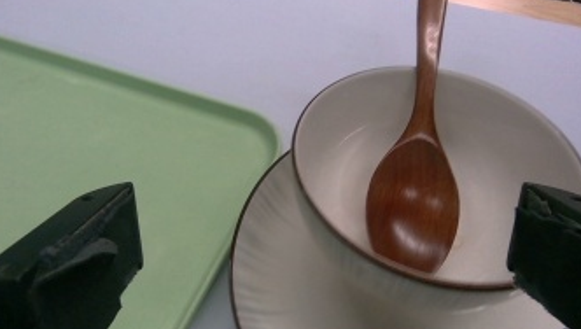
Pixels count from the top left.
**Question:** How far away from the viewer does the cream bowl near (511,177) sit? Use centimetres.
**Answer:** about 17.9 cm

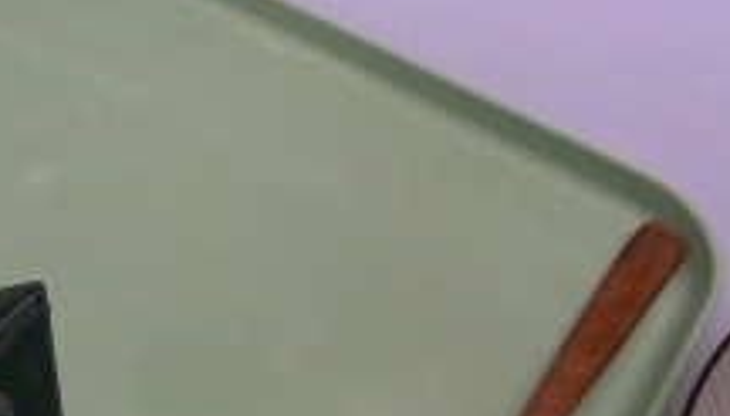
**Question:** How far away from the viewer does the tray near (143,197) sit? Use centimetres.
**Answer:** about 24.3 cm

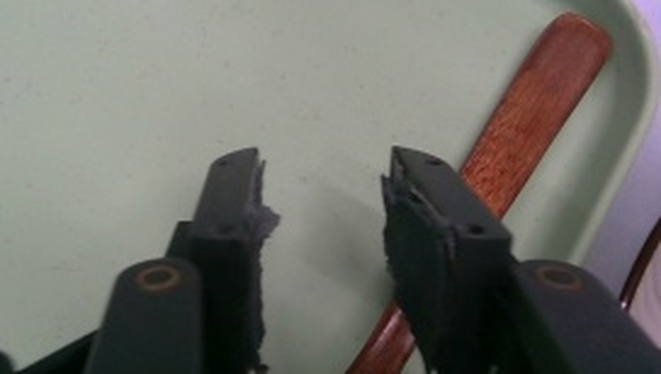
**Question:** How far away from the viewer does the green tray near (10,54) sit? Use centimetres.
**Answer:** about 13.7 cm

